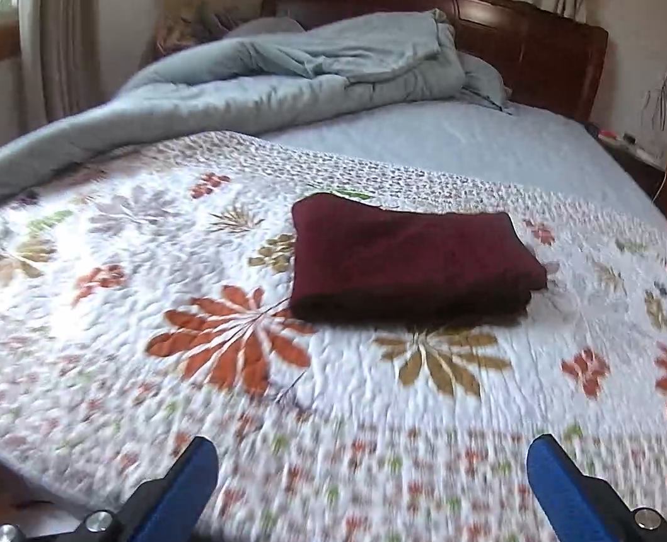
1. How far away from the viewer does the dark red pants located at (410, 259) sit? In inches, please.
17.4 inches
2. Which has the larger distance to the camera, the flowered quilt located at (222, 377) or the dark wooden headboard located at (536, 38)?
the dark wooden headboard
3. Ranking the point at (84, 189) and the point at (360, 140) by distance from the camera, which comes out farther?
the point at (360, 140)
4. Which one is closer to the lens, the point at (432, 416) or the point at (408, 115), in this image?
the point at (432, 416)
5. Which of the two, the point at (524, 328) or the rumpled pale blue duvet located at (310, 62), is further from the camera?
the rumpled pale blue duvet located at (310, 62)
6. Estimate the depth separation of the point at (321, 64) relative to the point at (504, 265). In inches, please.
24.4 inches
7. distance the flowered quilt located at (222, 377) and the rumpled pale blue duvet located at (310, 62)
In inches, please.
40.3 inches
